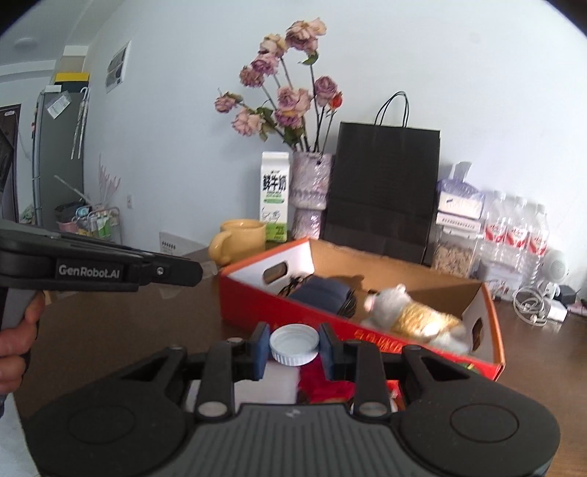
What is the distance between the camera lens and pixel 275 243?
0.712 meters

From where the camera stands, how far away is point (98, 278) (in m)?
0.107

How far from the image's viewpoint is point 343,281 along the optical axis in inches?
19.34

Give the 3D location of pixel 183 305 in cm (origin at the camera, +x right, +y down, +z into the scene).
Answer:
(-16.5, 6.1, 38.2)

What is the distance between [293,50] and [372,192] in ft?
1.858

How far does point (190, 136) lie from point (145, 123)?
0.468 meters

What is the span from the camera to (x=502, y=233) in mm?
503

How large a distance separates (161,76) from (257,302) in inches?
56.20

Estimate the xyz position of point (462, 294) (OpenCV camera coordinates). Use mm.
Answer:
(271, 48, 378)

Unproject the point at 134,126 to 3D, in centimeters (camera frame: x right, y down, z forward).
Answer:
(-95.5, -82.8, 126.5)

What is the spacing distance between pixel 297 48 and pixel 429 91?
1.186ft

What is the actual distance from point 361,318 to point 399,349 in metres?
0.162

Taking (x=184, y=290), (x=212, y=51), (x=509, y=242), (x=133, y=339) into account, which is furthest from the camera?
(x=212, y=51)

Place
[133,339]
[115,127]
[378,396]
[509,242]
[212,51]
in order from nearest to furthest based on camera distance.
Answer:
[378,396] → [133,339] → [509,242] → [212,51] → [115,127]

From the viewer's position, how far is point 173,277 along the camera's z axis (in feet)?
0.560

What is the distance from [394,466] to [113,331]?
0.369 m

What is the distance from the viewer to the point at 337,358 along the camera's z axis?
99mm

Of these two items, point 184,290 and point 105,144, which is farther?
point 105,144

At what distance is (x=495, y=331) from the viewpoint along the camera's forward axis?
0.743 feet

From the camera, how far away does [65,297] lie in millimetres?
349

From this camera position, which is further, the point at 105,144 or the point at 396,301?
the point at 105,144

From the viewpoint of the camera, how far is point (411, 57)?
1.719 ft

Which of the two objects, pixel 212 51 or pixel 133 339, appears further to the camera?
pixel 212 51
